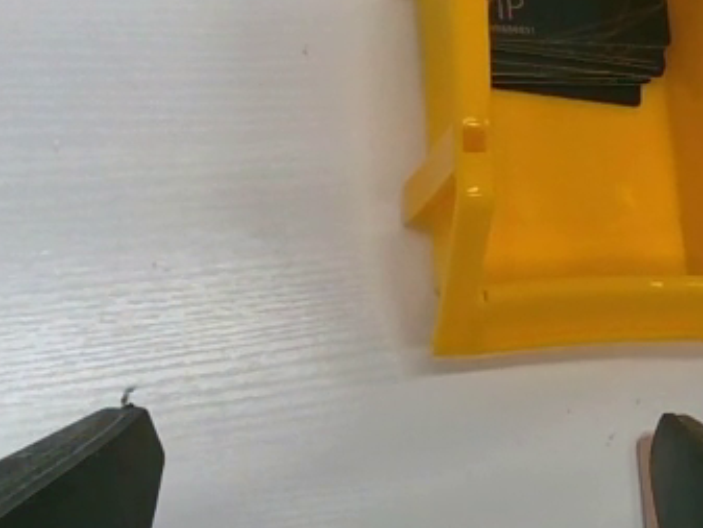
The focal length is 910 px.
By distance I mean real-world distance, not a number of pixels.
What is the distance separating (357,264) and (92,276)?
0.087 meters

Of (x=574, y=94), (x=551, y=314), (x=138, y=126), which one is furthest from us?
(x=574, y=94)

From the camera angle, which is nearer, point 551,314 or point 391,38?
point 551,314

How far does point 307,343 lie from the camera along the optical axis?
1.007ft

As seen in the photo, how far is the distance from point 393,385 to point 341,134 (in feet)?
0.294

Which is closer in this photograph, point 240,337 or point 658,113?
point 240,337

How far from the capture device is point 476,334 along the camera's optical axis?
0.292 m

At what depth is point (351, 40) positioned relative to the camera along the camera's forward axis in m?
0.331

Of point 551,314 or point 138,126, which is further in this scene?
point 138,126

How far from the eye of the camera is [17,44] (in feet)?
1.018

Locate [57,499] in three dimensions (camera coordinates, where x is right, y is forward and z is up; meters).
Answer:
(-0.036, 0.112, -0.029)

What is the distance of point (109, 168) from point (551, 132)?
0.516 feet

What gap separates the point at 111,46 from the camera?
12.43 inches

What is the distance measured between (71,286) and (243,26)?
0.107 m

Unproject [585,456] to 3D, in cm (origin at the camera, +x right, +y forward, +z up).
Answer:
(8.4, 31.5, -6.9)

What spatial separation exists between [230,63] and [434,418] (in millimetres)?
141

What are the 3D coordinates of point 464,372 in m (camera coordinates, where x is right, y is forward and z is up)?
(0.040, 0.314, -0.038)

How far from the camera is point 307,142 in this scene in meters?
0.321

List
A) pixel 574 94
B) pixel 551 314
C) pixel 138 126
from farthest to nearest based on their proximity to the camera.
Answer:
pixel 574 94 > pixel 138 126 > pixel 551 314

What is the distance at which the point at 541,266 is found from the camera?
322 mm

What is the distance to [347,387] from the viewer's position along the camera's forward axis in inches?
12.05

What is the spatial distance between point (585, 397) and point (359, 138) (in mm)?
123

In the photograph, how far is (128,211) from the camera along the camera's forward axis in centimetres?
30.5
